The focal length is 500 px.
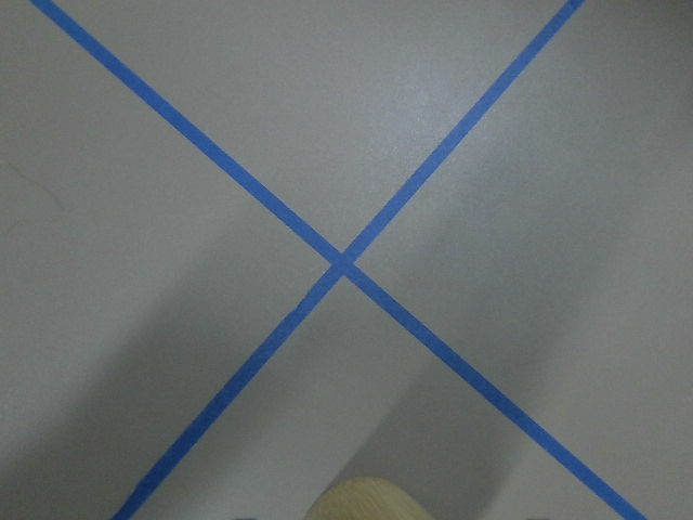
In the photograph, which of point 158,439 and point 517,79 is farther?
point 517,79

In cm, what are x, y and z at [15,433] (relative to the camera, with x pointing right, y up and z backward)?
(-19.3, -10.2, -29.0)

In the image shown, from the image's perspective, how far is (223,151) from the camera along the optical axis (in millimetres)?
336

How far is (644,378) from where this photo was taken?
349 mm

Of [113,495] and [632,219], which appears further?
[632,219]

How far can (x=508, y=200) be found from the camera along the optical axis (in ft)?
1.176

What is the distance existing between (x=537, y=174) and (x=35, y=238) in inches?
13.39

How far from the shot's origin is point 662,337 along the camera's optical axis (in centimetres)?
35.7

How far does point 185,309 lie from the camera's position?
1.033 feet

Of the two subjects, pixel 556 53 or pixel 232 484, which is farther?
pixel 556 53

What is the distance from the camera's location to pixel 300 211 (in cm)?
33.6

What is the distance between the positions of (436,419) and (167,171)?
0.784ft

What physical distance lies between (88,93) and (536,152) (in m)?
0.314

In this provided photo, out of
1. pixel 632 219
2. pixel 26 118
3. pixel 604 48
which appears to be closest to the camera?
pixel 26 118

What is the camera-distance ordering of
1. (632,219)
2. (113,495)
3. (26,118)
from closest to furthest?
(113,495) → (26,118) → (632,219)

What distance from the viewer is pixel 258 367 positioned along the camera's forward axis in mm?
315

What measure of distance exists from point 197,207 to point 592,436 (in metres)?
0.304

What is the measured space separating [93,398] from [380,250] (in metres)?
0.199

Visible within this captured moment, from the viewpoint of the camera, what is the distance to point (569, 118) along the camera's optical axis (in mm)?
377

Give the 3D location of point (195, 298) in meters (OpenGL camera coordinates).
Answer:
(-0.096, -0.025, -0.317)

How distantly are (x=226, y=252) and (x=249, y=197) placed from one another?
0.131 feet

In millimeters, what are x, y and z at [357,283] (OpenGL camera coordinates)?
(7, -17, -333)

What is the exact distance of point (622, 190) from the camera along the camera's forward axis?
37.3 cm
